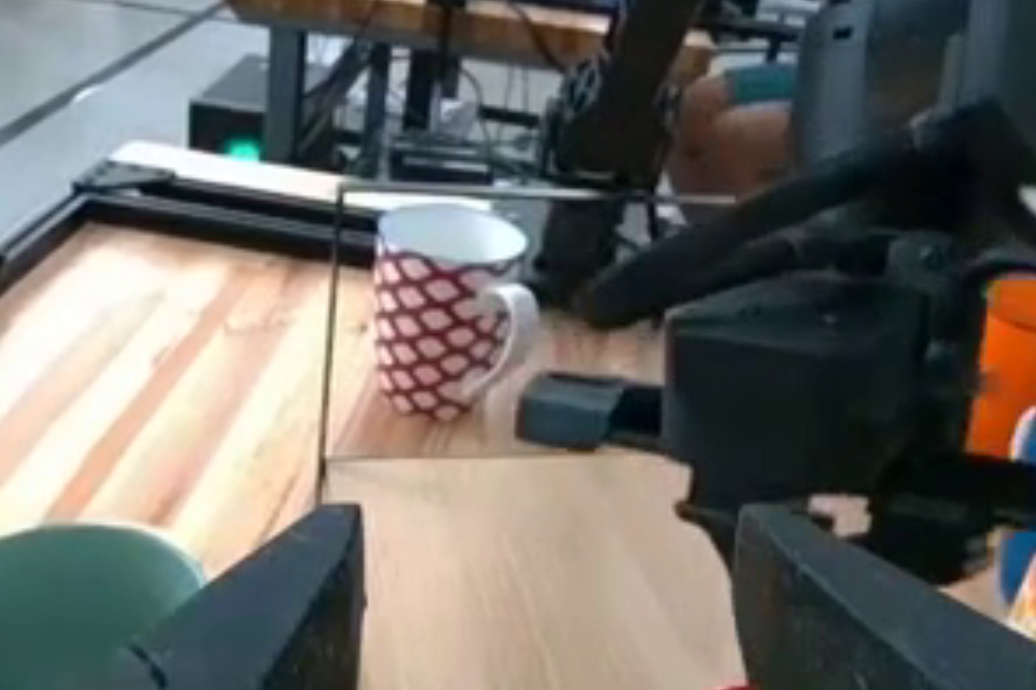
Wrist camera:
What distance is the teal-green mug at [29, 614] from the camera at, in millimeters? About 383 millimeters
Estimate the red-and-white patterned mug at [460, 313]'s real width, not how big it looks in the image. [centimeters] About 9.0 centimeters
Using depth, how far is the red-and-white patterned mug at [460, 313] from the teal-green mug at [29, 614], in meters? About 0.301 meters
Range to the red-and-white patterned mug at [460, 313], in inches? About 24.5 inches
